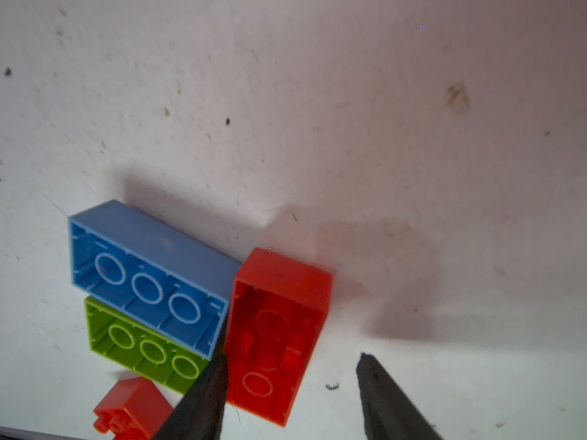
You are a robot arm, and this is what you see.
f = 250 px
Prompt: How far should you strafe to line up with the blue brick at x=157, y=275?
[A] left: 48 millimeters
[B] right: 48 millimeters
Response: [A] left: 48 millimeters

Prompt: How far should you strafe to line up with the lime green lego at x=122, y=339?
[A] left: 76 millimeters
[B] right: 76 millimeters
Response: [A] left: 76 millimeters

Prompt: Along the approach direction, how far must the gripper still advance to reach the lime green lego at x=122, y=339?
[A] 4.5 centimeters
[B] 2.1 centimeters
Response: [B] 2.1 centimeters

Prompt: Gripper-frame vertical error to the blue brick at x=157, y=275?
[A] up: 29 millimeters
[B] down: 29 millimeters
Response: [A] up: 29 millimeters

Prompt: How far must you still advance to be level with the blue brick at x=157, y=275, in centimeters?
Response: 1.5 centimeters

